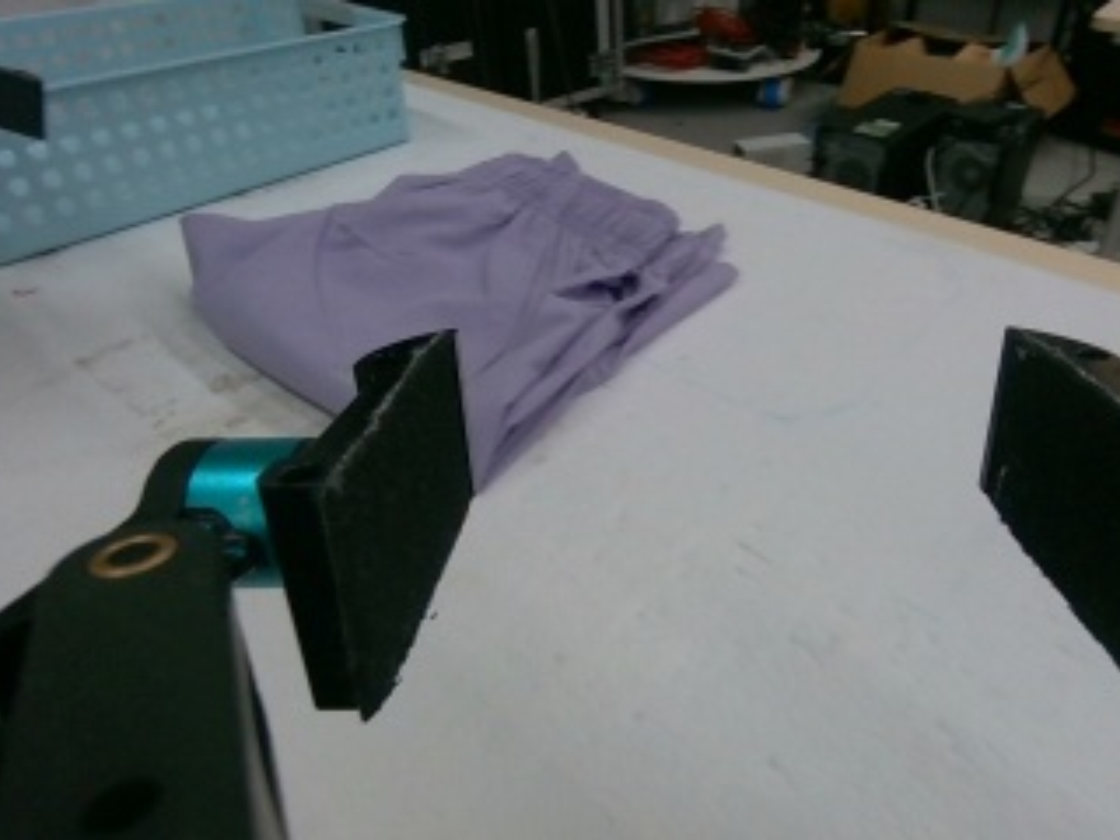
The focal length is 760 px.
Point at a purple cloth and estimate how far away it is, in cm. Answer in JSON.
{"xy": [505, 253], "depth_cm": 37.2}
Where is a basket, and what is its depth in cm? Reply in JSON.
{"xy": [211, 96], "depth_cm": 44.8}
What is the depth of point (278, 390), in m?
0.32
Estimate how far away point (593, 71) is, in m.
2.47
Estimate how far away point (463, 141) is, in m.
0.57
